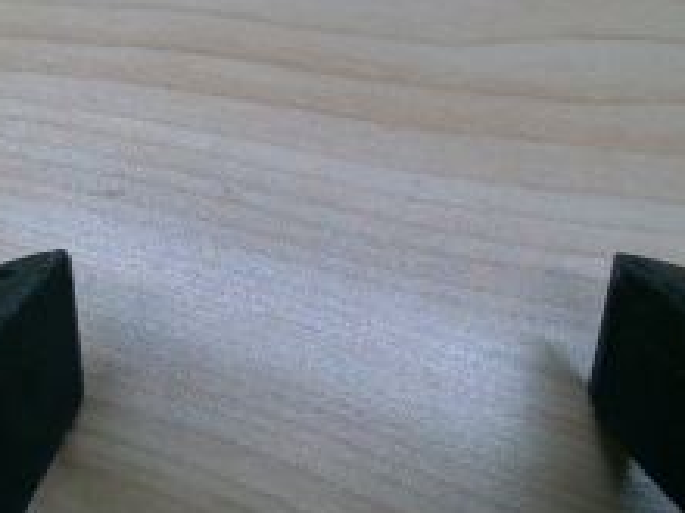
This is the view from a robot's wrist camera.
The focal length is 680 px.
Work out how far the spot at (639, 290) is from the camera's viewpoint. Report lengths in millimetres.
84 millimeters

Is the spot at (57, 439) more than 200 millimeters from where the picture was taken? Return a boolean.
False

what is distance of the spot at (599, 505) to the camera
Report lengths in millimetres.
97 millimeters

Does the gap between the lens and the spot at (113, 328) exceed 200 millimeters? Return a boolean.
False

How far are the spot at (440, 371) and the spot at (502, 415) from each other? Report lengths in millimetres.
11 millimeters

Find the depth of the spot at (440, 371). Report lengths in millimetres.
105 millimeters

What's the distance to the spot at (502, 415) from the camera position? Report lengths in millimetres.
102 millimeters

